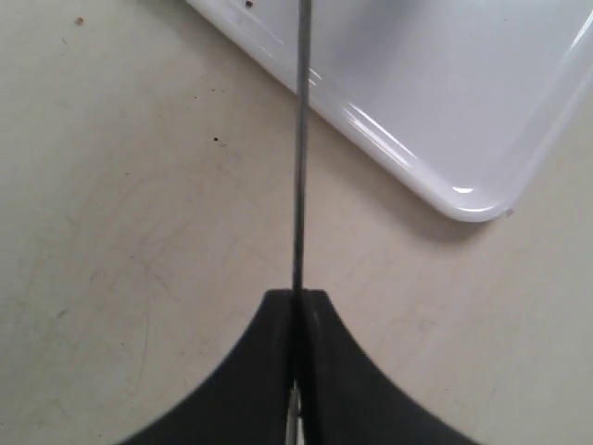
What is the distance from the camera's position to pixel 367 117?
0.758 feet

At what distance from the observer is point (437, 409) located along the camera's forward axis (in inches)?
8.71

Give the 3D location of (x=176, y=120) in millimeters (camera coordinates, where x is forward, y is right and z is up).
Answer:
(215, -55, 38)

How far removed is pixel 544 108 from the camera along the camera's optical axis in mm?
250

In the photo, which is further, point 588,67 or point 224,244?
point 588,67

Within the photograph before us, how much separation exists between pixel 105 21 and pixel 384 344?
0.201 m

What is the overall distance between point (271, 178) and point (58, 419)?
0.448 feet

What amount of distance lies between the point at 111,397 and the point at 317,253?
0.109 m

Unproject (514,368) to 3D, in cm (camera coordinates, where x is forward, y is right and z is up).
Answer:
(23.1, 11.0, -8.3)

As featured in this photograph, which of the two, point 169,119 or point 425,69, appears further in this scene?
point 425,69

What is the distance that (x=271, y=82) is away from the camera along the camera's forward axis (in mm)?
226

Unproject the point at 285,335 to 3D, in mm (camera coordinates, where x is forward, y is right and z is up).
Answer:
(92, -2, -27)

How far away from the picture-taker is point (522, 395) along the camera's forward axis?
230 mm

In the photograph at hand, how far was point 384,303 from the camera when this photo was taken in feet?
0.730

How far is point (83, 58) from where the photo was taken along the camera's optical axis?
0.210 meters

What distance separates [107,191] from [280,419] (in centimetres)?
16.7

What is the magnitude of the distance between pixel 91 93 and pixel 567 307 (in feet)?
0.849

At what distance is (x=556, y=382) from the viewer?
0.234m

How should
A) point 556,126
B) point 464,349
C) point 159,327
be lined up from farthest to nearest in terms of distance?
point 556,126, point 464,349, point 159,327

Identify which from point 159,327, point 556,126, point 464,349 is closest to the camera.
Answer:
point 159,327

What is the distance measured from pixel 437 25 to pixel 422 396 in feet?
0.621

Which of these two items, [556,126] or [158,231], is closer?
[158,231]

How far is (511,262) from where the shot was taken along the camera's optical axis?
0.779 ft
